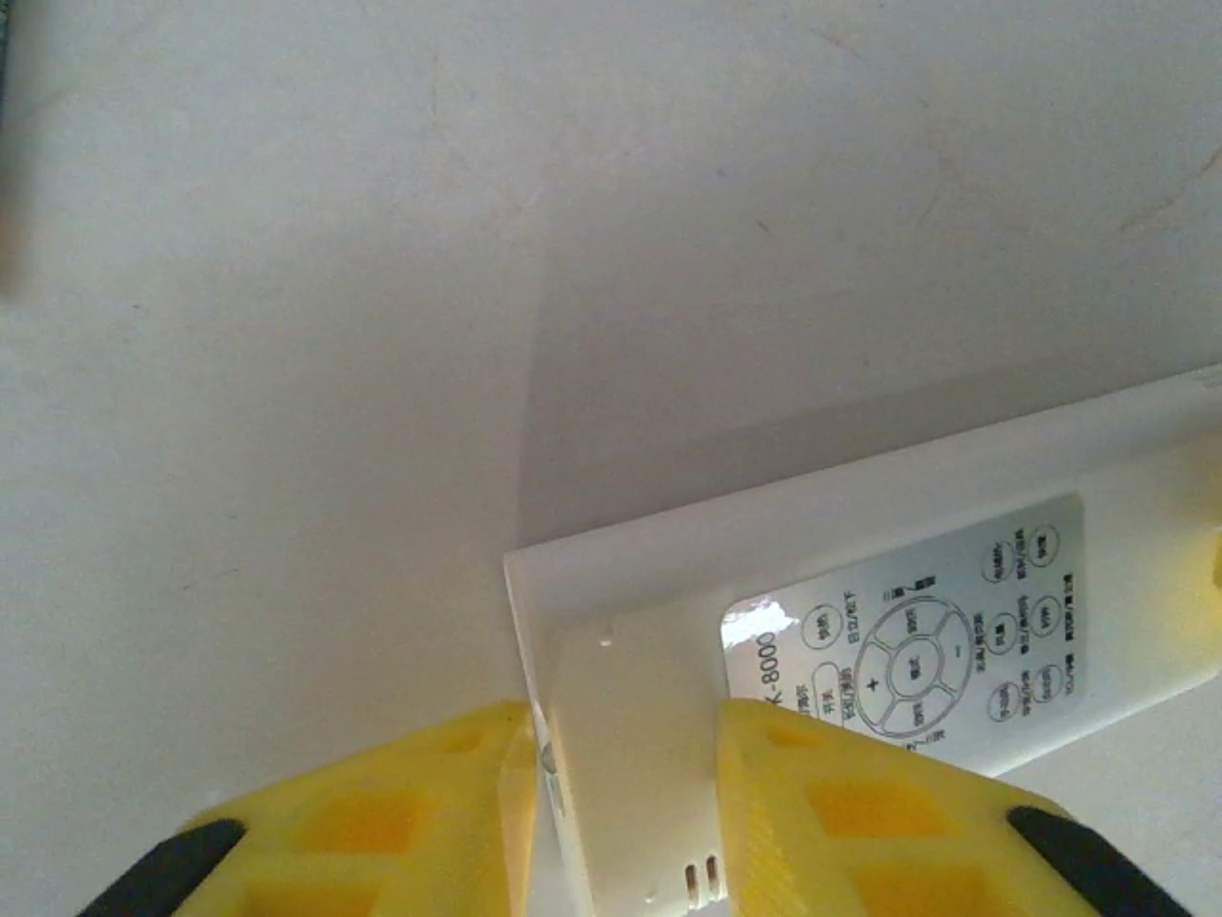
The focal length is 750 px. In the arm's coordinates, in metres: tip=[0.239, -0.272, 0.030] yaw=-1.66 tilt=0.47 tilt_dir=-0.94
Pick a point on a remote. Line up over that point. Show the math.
Remote: pixel (898, 560)
Where the gripper would land: (624, 737)
Gap right in the picture ≈ 0.036 m
Gap up in the picture ≈ 0.020 m
Picture right, in the arm's axes = (cos(yaw), sin(yaw)) = (cos(-1.66), sin(-1.66)) = (-0.089, -0.996)
Picture up, in the arm's axes = (-sin(yaw), cos(yaw)) = (0.996, -0.089)
Move = gap right × picture right + gap up × picture up = 0.036 × (-0.089, -0.996) + 0.020 × (0.996, -0.089) = (0.017, -0.038) m
Goal = tip + move = (0.239, -0.272) + (0.017, -0.038) = (0.256, -0.310) m
Distance to move = √(0.017² + (-0.038)²) = 0.042 m
Lined up before moving (within 0.02 m)? 0.042 ≥ 0.02, so no
